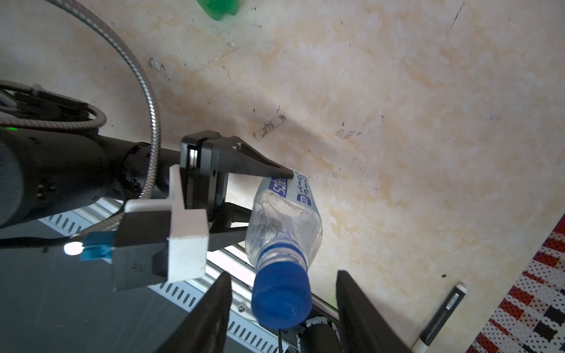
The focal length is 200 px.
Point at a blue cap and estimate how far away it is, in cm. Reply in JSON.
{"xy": [281, 299], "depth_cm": 9.4}
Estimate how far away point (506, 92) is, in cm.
32.8
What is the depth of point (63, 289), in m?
0.318
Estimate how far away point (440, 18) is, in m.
0.315
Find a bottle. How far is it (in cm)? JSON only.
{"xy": [283, 238], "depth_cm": 12.7}
